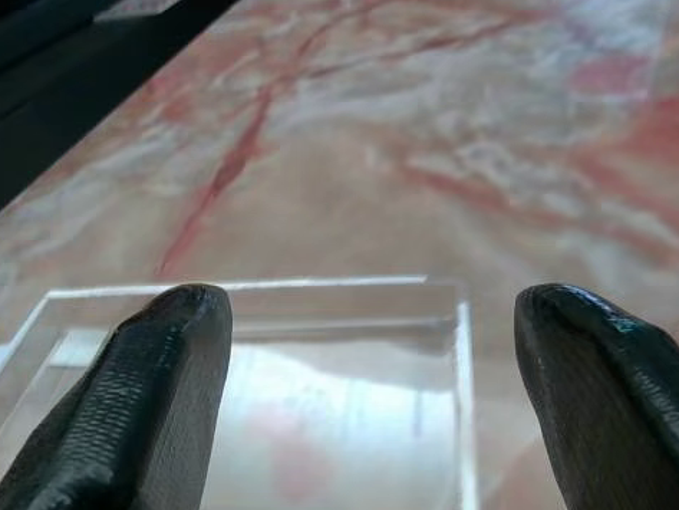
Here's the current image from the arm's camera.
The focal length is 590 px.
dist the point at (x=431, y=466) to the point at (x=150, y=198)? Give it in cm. That's roughly 24.0 cm.
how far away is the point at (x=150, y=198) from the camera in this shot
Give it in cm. 34.5 cm from the camera.
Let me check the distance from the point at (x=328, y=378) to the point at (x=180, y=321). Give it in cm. Best guess: 13.6 cm.
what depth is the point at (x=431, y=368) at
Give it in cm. Roughly 20.5 cm from the viewpoint.
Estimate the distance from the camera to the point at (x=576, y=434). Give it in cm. 8.0 cm, roughly.
